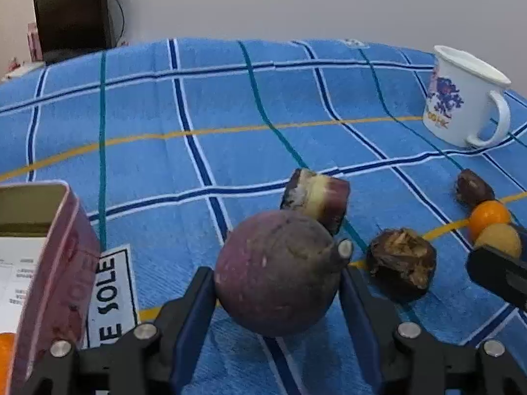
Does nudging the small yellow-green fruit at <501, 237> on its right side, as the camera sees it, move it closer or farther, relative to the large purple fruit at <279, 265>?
closer

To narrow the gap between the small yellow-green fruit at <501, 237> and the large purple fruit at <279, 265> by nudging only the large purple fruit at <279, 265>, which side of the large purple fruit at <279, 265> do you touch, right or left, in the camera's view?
left

